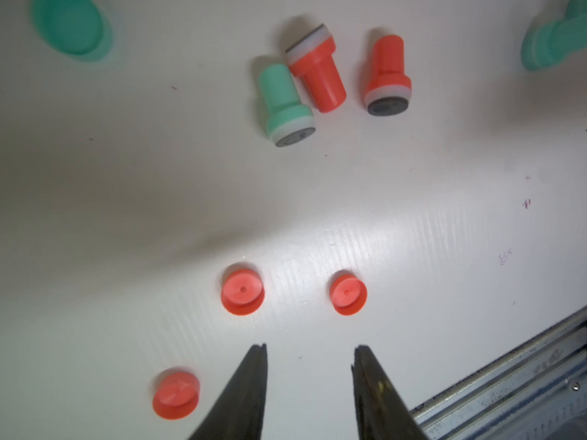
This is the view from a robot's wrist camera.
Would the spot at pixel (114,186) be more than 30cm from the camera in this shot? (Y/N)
N

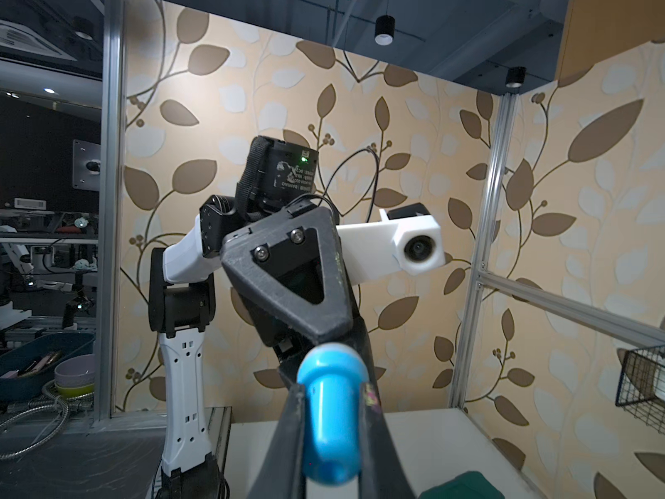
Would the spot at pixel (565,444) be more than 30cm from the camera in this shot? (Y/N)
Y

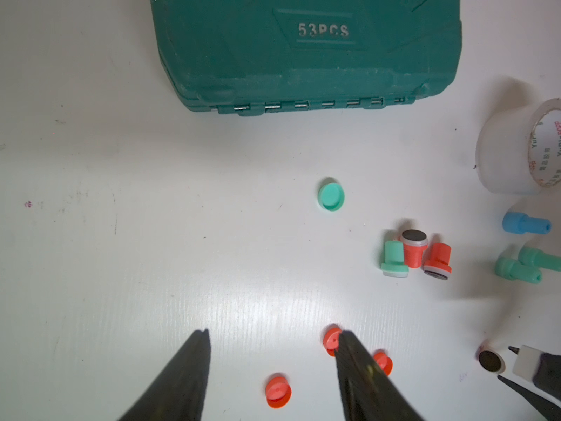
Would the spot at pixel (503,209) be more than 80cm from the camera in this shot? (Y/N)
N

